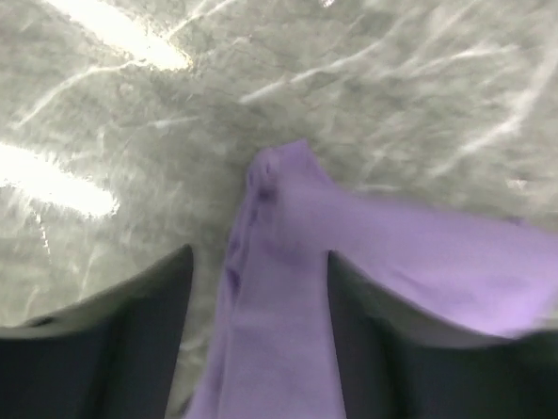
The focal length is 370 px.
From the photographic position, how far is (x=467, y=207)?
24.5 centimetres

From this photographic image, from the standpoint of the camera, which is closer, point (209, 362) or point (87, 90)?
point (87, 90)

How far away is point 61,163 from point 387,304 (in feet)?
0.526

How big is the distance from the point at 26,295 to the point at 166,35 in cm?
14.8

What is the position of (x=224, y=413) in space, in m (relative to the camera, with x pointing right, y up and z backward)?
(-0.034, -0.127, -0.226)

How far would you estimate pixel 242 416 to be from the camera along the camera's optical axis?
0.227m

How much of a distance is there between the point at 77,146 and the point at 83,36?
49 mm

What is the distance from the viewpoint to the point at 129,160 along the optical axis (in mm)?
181

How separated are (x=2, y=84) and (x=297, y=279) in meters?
0.171

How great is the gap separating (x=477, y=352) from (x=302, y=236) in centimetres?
16.0

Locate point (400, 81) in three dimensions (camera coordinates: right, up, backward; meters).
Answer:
(0.068, 0.072, -0.207)

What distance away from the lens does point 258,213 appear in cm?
19.8

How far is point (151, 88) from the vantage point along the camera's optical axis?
174 mm

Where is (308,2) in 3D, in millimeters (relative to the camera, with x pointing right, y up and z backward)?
(14, 102, -182)

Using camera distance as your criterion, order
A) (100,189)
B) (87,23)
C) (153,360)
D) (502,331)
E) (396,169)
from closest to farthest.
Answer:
(153,360) < (87,23) < (100,189) < (396,169) < (502,331)

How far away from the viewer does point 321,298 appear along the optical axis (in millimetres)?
222

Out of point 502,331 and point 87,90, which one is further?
point 502,331

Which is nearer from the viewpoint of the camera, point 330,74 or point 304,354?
point 330,74

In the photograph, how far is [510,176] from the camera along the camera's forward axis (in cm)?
24.8

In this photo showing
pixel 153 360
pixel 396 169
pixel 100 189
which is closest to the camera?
pixel 153 360

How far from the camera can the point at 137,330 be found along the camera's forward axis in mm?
87

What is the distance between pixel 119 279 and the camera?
0.643 feet

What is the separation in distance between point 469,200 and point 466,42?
9.7 centimetres
